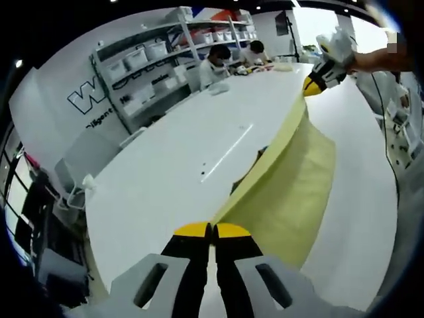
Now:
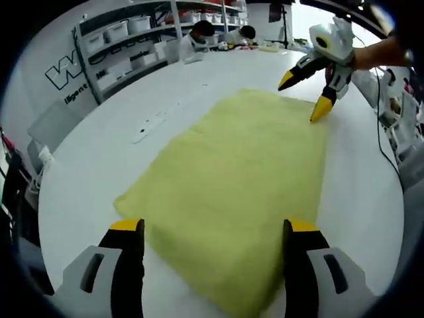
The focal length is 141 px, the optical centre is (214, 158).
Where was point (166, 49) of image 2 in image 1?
[186, 74]
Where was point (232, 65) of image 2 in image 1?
[257, 98]
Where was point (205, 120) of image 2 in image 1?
[250, 165]
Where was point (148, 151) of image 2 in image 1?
[213, 189]
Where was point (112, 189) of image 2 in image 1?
[190, 218]
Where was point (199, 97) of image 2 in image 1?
[240, 141]
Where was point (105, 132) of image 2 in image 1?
[162, 169]
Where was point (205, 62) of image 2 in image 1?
[231, 93]
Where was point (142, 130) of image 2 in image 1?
[202, 171]
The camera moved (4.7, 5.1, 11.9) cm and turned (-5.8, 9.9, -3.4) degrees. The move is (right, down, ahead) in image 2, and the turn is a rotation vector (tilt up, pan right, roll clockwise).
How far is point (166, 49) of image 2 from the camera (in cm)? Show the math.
Same point in image 1: (186, 74)
Lens distortion: too large to triangulate
Depth by eye: about 130.0 cm
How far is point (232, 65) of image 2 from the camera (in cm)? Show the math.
Same point in image 1: (257, 98)
Lens distortion: too large to triangulate
Depth by eye: about 52.2 cm
